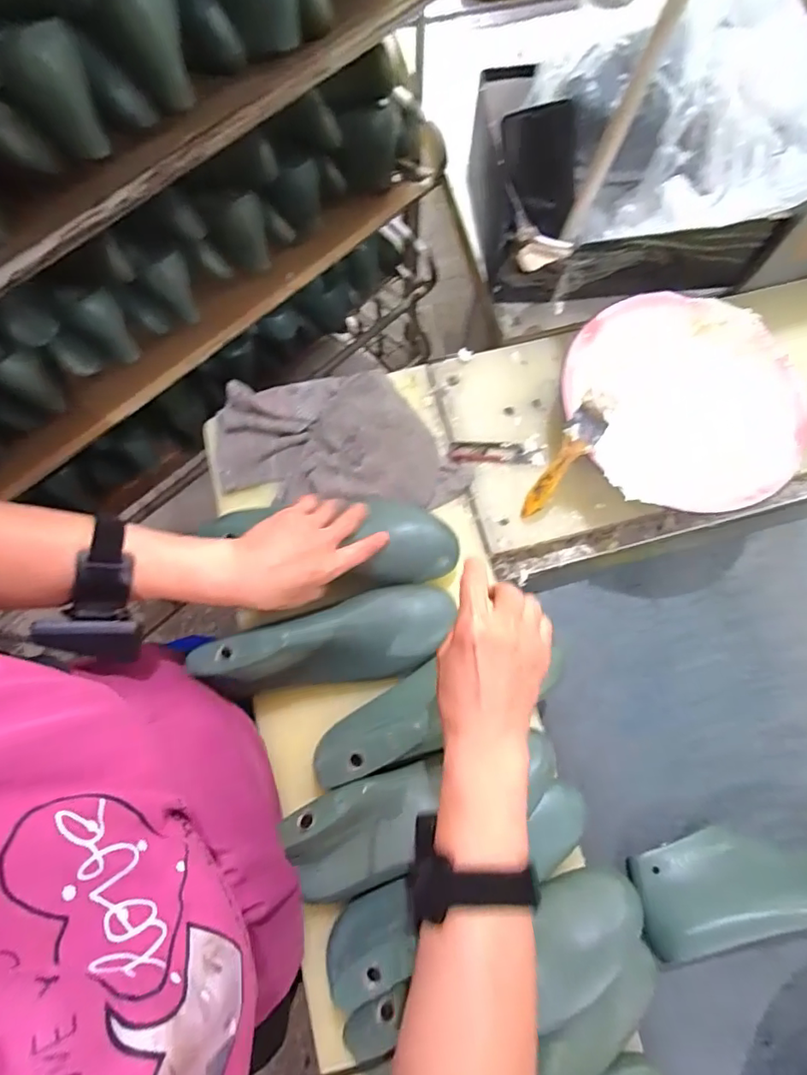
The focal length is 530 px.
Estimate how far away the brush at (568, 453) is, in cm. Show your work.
Edges: (599, 408), (522, 519)
Real span parallel to the image plane ≈ 13.7 cm
Span in pixels = sqrt((599 - 522)^2 + (519 - 408)^2) = 135 px
Distance = focal length * real span / span in pixels = 530 * 13.7 / 135 = 53.8 cm
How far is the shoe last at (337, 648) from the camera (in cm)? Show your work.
Edges: (185, 663), (454, 622)
Real span parallel to the image plane ≈ 25.6 cm
Span in pixels = sqrt((454 - 185)^2 + (663 - 622)^2) = 272 px
Distance = focal length * real span / span in pixels = 530 * 25.6 / 272 = 49.9 cm
